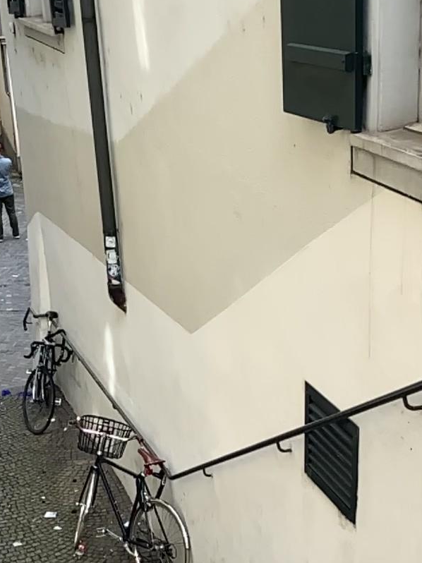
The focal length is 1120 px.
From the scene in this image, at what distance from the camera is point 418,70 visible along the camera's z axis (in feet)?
13.7

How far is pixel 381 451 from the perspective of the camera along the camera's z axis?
4.43m

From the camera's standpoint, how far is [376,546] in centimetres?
455

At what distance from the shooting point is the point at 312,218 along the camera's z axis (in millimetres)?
4700

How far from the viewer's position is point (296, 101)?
14.3 ft
